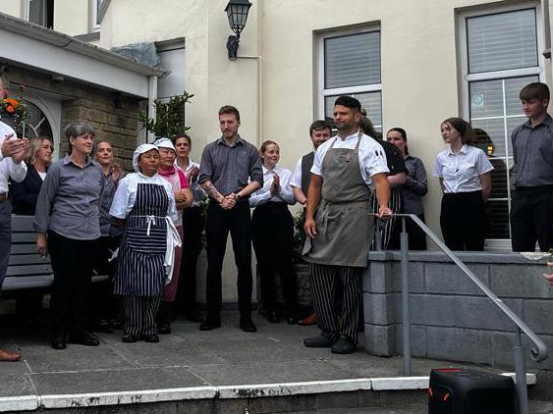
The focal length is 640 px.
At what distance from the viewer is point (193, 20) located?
25.3 feet

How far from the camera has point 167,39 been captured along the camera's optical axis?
7.93 m

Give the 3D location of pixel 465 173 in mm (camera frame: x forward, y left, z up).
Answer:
(6149, -1744, 313)

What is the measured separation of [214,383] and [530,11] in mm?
5249

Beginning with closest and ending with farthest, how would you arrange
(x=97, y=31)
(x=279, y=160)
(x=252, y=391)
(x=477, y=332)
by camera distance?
(x=252, y=391) < (x=477, y=332) < (x=279, y=160) < (x=97, y=31)

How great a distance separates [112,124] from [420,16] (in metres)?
3.70

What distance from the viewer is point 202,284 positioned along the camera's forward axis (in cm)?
710

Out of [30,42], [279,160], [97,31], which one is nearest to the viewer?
[30,42]

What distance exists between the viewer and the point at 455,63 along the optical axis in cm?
699

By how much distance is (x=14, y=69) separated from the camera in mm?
6469

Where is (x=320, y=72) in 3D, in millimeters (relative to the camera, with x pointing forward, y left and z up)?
(7757, -518, 1608)

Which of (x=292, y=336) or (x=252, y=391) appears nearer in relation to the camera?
(x=252, y=391)

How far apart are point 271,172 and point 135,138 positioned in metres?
2.17

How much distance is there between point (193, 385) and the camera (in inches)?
147

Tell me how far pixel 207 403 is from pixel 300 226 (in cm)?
352

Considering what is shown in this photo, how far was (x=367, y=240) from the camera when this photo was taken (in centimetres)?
497

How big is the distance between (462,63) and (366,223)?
2987mm

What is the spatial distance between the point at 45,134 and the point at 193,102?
1762mm

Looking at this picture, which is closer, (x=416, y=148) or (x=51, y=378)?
(x=51, y=378)

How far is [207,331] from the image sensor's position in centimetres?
572

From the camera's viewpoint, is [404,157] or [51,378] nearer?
[51,378]

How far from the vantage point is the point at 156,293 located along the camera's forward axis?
200 inches

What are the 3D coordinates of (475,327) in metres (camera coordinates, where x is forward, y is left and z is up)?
(4.82, -1.45, -0.88)
